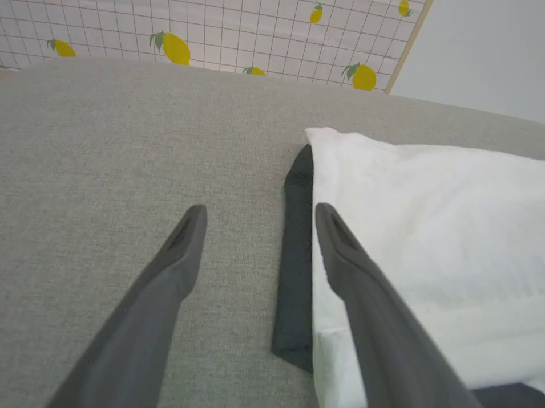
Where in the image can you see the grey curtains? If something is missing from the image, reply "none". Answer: none
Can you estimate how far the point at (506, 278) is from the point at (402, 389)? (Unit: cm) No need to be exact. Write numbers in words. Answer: Nineteen centimetres
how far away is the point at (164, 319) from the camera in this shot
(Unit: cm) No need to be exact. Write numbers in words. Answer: Seven centimetres
